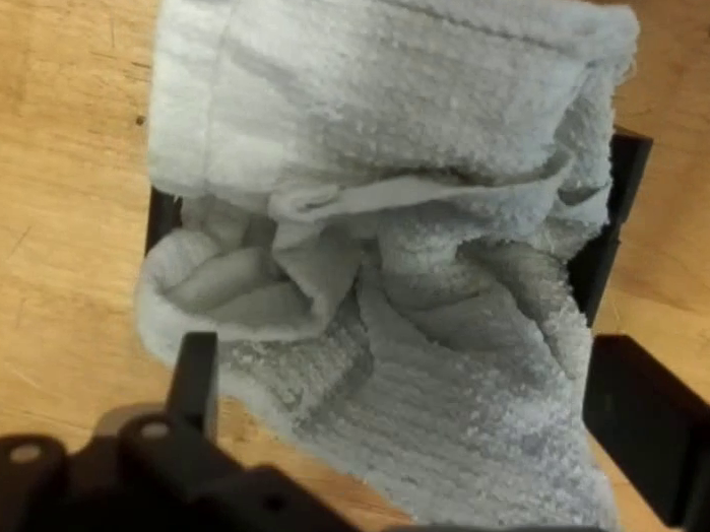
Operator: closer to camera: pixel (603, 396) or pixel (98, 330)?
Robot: pixel (603, 396)
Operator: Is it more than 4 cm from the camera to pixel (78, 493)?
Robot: yep
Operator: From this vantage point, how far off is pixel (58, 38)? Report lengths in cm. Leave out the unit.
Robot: 31.2
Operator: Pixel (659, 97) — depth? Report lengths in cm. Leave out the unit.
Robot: 34.0
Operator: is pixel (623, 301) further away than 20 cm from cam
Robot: yep
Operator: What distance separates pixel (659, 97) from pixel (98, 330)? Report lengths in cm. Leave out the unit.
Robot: 28.0
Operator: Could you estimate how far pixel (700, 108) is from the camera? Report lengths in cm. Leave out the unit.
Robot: 34.4
